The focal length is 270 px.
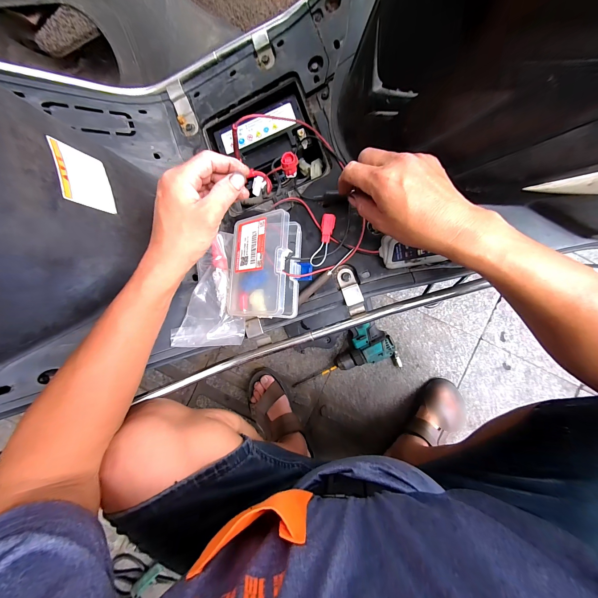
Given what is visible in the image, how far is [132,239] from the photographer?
0.32 metres

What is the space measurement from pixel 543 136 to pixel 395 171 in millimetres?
130

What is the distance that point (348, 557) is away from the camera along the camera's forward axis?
0.22 meters

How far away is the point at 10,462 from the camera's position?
0.22 m

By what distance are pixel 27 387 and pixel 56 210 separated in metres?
0.19

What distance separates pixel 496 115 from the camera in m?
0.23

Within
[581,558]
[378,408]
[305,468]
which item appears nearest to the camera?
[581,558]

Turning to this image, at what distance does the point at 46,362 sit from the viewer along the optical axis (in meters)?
0.29

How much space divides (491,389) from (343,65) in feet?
2.48

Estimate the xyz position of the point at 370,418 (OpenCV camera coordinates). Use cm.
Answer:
(18.1, 29.9, 66.7)

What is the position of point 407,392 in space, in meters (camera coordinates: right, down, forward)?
(0.271, 0.235, 0.667)

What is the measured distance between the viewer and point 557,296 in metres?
0.22

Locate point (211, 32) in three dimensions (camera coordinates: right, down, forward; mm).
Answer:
(-205, -627, 626)

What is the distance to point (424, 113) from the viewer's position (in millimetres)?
264

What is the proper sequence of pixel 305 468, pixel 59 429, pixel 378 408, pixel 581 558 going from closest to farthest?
pixel 581 558 < pixel 59 429 < pixel 305 468 < pixel 378 408

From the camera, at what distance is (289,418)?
2.025 ft

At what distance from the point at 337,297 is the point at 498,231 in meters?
0.19

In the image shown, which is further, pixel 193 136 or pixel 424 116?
pixel 193 136

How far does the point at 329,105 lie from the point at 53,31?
698 millimetres

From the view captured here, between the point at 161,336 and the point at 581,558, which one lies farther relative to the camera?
the point at 161,336

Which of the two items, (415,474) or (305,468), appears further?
(305,468)

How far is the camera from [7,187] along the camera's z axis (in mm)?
210

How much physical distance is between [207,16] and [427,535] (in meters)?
1.00
